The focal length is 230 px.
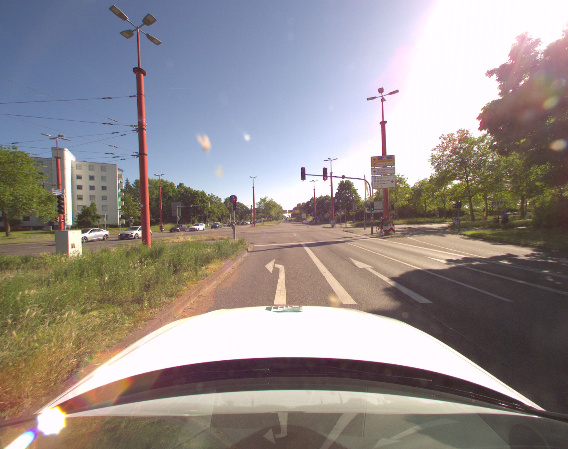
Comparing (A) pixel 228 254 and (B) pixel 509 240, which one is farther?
(B) pixel 509 240

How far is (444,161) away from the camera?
3643 cm

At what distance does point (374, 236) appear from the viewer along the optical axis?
19880 mm

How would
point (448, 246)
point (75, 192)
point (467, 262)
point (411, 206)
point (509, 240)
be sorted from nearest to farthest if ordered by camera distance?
point (467, 262) → point (448, 246) → point (509, 240) → point (75, 192) → point (411, 206)

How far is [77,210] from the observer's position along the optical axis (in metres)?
60.7

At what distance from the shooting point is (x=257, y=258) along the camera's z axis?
9.06m

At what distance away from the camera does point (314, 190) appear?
65.4 m

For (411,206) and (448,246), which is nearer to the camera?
(448,246)

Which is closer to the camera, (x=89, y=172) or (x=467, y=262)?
(x=467, y=262)

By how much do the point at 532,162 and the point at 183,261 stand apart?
17.1 m

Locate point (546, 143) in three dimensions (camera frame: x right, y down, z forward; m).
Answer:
(12.57, -3.84, 10.93)

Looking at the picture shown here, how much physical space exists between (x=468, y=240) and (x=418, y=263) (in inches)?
396

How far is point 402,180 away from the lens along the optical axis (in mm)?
45772

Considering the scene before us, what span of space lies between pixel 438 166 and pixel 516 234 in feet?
77.5

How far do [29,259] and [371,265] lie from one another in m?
13.7

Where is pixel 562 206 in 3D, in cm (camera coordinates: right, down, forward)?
(1609, -106, 1330)

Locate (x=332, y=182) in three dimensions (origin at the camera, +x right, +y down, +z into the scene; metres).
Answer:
(9.18, -7.77, 42.51)

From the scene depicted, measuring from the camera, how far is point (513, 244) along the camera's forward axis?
482 inches

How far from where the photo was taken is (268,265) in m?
7.62

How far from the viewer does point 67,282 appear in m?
3.97

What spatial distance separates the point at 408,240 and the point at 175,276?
14818 millimetres

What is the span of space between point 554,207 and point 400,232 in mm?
11025

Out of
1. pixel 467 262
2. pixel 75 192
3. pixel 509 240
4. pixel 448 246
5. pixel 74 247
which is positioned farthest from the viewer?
pixel 75 192
